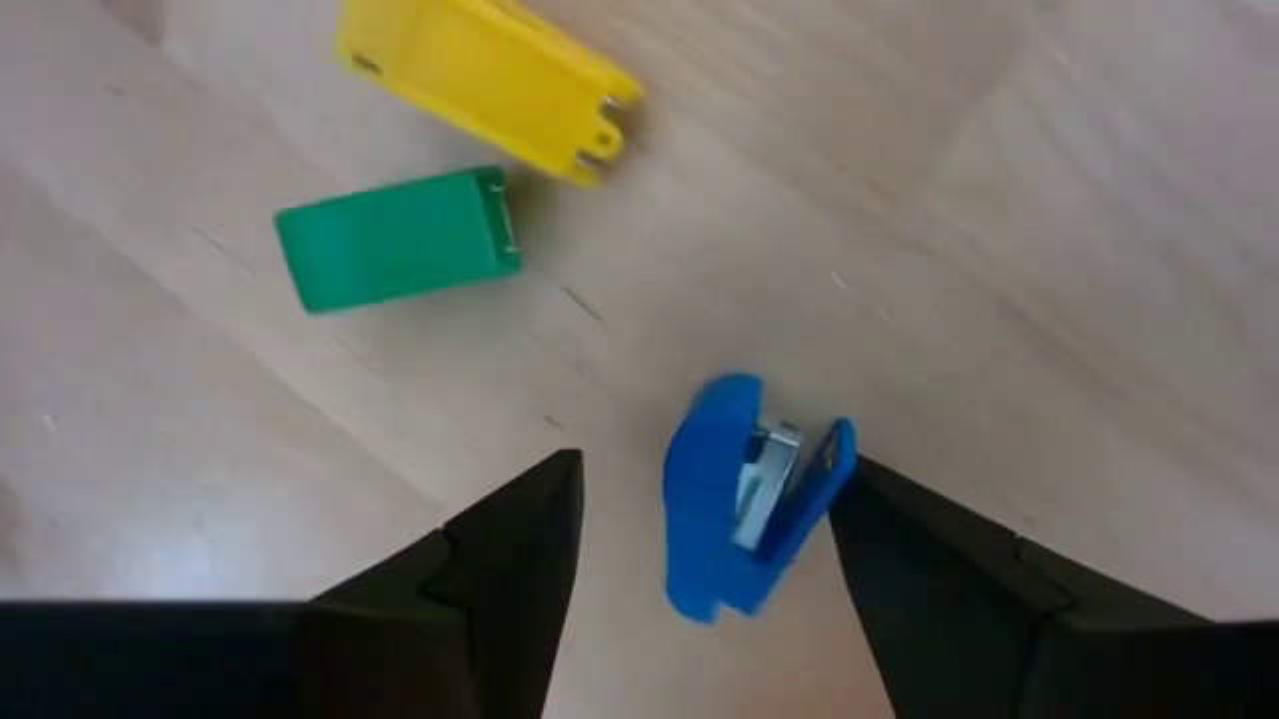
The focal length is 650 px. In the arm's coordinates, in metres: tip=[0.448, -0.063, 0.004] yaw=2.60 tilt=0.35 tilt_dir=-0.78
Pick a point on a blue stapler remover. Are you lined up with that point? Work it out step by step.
Blue stapler remover: pixel (744, 508)
Going straight down, the gripper lands at: (704, 479)
Error right in the image ~ 0.008 m
Error up in the image ~ -0.001 m
Image right, in the arm's axes = (cos(yaw), sin(yaw)) = (cos(2.60), sin(2.60)) = (-0.857, 0.516)
Image up, in the arm's axes = (-sin(yaw), cos(yaw)) = (-0.516, -0.857)
Move = error right * image right + error up * image up = 0.008 * (-0.857, 0.516) + (-0.001) * (-0.516, -0.857) = (-0.006, 0.005) m
Target = tip + move = (0.448, -0.063) + (-0.006, 0.005) = (0.442, -0.058) m
Distance to move = sqrt((-0.006)**2 + 0.005**2) = 0.008 m
Lined up (within 0.02 m)? 0.008 < 0.02, so yes
